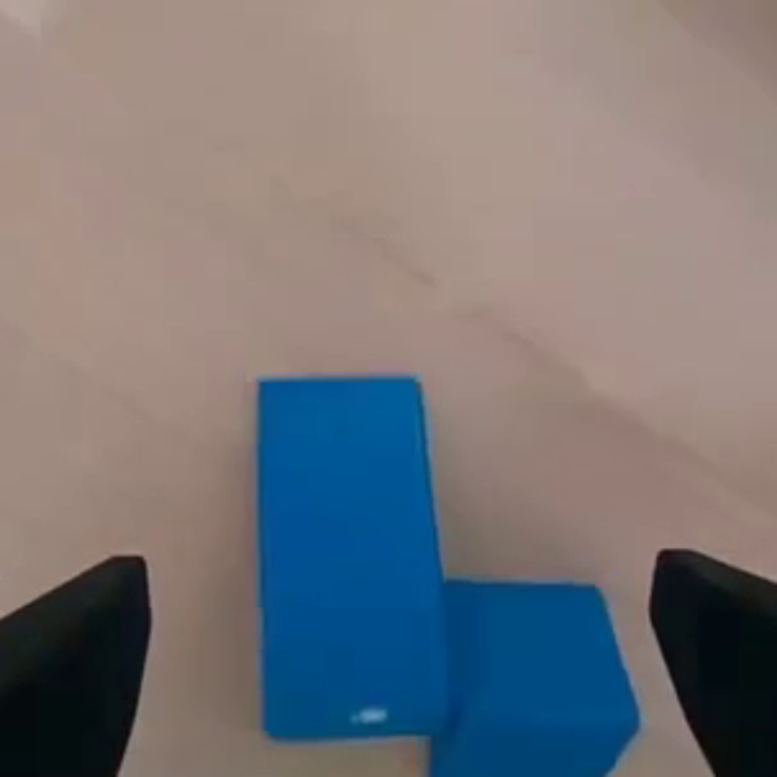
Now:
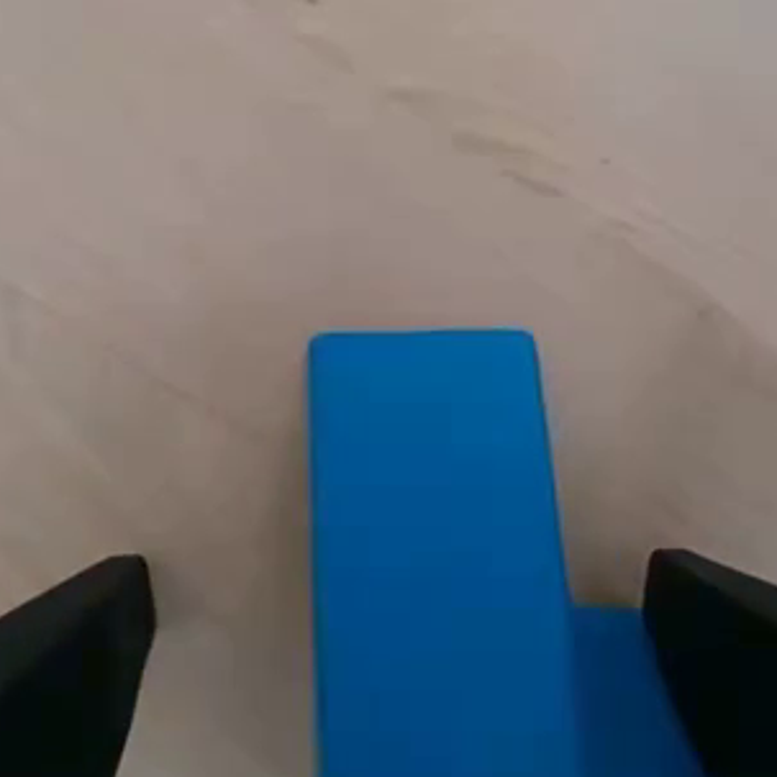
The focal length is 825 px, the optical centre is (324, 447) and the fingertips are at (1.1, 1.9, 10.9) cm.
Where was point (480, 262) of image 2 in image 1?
[387, 333]
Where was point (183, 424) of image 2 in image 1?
[166, 447]
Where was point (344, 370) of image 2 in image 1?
[283, 405]
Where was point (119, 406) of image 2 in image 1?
[119, 435]
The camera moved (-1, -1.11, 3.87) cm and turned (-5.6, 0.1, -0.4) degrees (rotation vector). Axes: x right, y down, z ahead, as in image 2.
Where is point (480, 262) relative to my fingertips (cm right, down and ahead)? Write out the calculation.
Match in image 1: (387, 333)
Lens distortion: small
Corrected for the turn = (387, 333) rotated by (5.6, -0.1, 0.4) degrees = (388, 250)
Disparity in x = 388 - 480 = -92 px
Pixels from centre = 388 - 324 = 64 px
Depth = (focal length * move right - pixels from centre * move ahead) / disparity = (825 * (-1) - 64 * 3.87) / (-92) = (-825 - 247.68) / (-92) = -1072.68 / (-92) = 11.7 cm
Right of the camera = (x - centre x) * depth / focal length = (480 - 324) * 11.7 / 825 = 2.2 cm
Down from the camera = (y - centre y) * depth / focal length = (262 - 447) * 11.7 / 825 = -2.6 cm
From the fingertips = (right, down, depth) - fingertips = (2.2, -2.6, 11.7) - (1.1, 1.9, 10.9) = (1.1, -4.5, 0.8) cm
If I closed now, would that point be between the fingertips? no
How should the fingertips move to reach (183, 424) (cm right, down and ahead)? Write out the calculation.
Match in image 1: (166, 447)
Lens distortion: small
Corrected for the turn = (166, 447) rotated by (5.6, -0.1, 0.4) degrees = (164, 365)
Disparity in y = 365 - 424 = -59 px
Pixels from centre = 365 - 447 = -82 px
Depth = (focal length * move down - pixels from centre * move ahead) / disparity = (825 * (-1.11) - (-82) * 3.87) / (-59) = (-915.75 - (-317.34)) / (-59) = -598.41 / (-59) = 10.1 cm
Right of the camera = (x - centre x) * depth / focal length = (183 - 324) * 10.1 / 825 = -1.7 cm
Down from the camera = (y - centre y) * depth / focal length = (424 - 447) * 10.1 / 825 = -0.3 cm
From the fingertips = (right, down, depth) - fingertips = (-1.7, -0.3, 10.1) - (1.1, 1.9, 10.9) = (-2.8, -2.2, -0.8) cm
If I closed now, would that point be between the fingertips? no
